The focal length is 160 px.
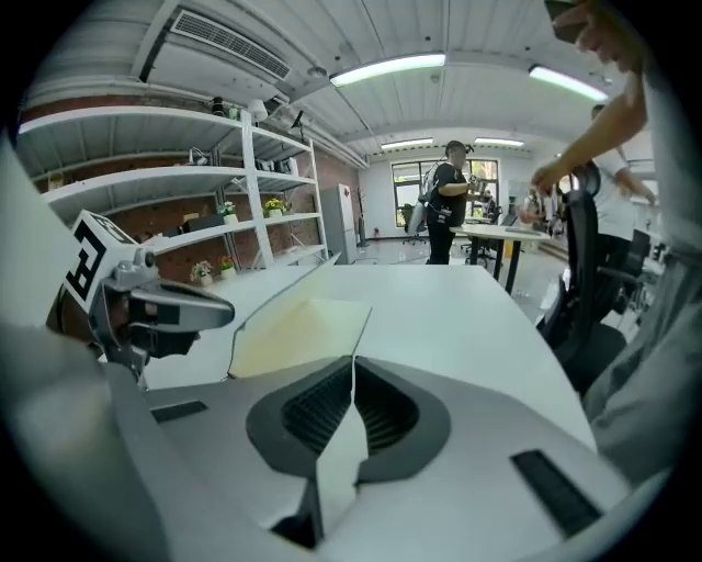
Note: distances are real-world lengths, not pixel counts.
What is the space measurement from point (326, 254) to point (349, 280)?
185.0 centimetres

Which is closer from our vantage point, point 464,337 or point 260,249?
point 464,337

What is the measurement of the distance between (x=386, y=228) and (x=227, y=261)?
503.9 centimetres

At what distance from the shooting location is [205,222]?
83.5 cm

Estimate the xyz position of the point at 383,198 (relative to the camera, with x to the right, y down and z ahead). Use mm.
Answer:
(998, -2668, 5165)

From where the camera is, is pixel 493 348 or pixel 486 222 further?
pixel 486 222

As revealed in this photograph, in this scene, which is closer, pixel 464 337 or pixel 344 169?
pixel 464 337

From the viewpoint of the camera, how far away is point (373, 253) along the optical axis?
4.04 m

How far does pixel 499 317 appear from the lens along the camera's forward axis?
217 millimetres

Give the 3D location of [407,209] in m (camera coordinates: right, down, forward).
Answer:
(1.542, -1.972, 4.408)

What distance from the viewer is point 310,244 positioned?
2.96m

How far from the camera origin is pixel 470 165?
3.70 metres

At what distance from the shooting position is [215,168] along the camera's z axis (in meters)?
0.81

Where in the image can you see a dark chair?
(580, 276)

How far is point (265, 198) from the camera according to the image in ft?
6.36

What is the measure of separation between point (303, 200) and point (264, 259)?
6.062 ft

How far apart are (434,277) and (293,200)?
8.927 feet

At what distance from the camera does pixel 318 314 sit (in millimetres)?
304
